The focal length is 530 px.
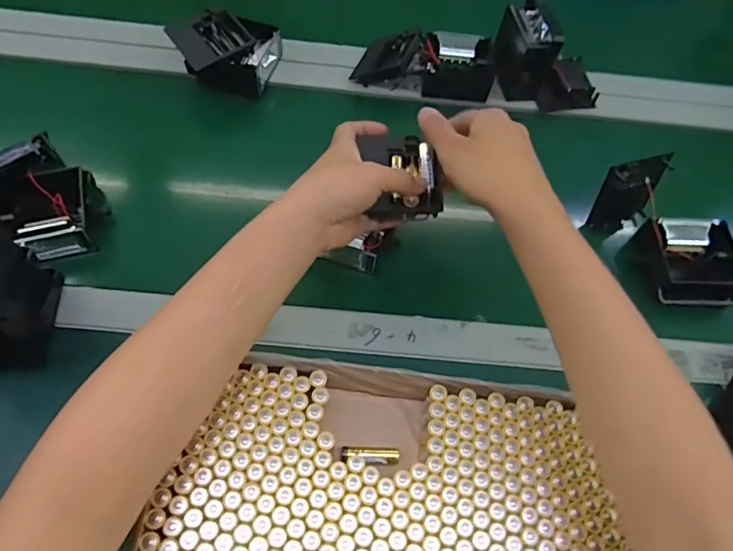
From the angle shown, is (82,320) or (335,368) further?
(82,320)

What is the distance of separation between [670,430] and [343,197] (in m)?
0.271

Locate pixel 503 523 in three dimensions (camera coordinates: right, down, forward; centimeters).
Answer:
(10.2, 18.4, 39.1)

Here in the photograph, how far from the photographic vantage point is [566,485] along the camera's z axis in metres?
0.407

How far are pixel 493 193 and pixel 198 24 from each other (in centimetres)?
43.4

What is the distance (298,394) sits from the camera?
1.393 feet

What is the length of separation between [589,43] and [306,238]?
3.525ft

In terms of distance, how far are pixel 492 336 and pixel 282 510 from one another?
25.3 centimetres

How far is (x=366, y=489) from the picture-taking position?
39.5 centimetres

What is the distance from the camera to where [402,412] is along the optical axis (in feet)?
1.529

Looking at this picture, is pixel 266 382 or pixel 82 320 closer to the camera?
pixel 266 382

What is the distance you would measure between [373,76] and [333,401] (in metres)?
0.408

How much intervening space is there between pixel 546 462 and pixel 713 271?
297 millimetres

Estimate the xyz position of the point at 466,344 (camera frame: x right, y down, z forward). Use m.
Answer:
(0.096, 0.067, 0.506)

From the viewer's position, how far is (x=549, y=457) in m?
0.416

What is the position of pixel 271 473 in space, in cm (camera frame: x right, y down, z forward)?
(-7.2, 14.9, 39.7)

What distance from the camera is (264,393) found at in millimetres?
424

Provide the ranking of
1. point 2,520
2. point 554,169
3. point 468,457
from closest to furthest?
1. point 2,520
2. point 468,457
3. point 554,169

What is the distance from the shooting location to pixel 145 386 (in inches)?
13.03

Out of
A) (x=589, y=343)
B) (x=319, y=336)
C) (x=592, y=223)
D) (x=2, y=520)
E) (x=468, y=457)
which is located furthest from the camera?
(x=592, y=223)

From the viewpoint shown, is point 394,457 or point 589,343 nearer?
point 589,343

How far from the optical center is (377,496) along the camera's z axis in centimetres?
39.4

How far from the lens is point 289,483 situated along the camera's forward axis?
0.394 meters
